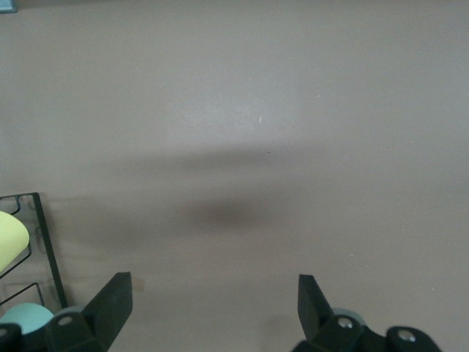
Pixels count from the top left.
Operator: What's the spacing between the jaw tips and the holder at (x=45, y=242) (centimeters)? Tell me briefly.
Robot: The gap from the gripper tips to the holder at (x=45, y=242) is around 40.7 cm.
